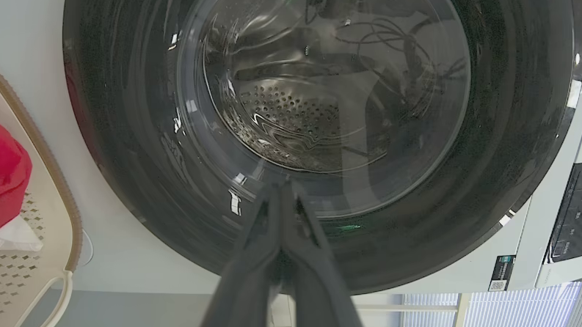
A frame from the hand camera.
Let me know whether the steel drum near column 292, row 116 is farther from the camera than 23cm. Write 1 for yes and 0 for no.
1

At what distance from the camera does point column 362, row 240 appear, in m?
0.411m

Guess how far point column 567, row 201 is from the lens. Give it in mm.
403mm

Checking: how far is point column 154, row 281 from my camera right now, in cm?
52.4cm

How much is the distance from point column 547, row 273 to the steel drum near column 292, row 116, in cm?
39.2cm

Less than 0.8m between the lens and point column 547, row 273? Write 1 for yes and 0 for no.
1

